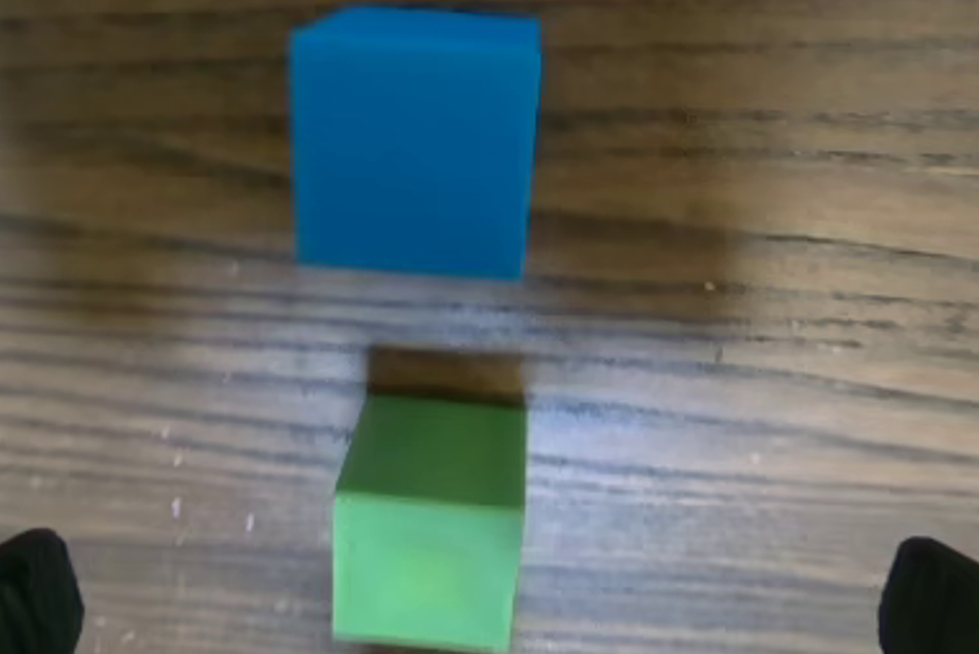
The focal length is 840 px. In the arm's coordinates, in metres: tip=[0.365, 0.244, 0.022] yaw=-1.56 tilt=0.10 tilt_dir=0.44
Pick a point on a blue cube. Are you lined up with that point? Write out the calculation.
Blue cube: at (416, 137)
Where the gripper would land: (484, 506)
Gap right in the picture: about -0.008 m
Gap up in the picture: about 0.049 m
Picture right, in the arm's axes = (cos(yaw), sin(yaw)) = (cos(-1.56), sin(-1.56)) = (0.011, -1.000)
Picture up, in the arm's axes = (-sin(yaw), cos(yaw)) = (1.000, 0.011)
Move = gap right * picture right + gap up * picture up = -0.008 * (0.011, -1.000) + 0.049 * (1.000, 0.011) = (0.049, 0.009) m
Target = tip + move = (0.365, 0.244) + (0.049, 0.009) = (0.414, 0.253) m
Distance to move = sqrt(0.049^2 + 0.009^2) = 0.050 m
Lined up (within 0.02 m)? 0.050 >= 0.02, so no
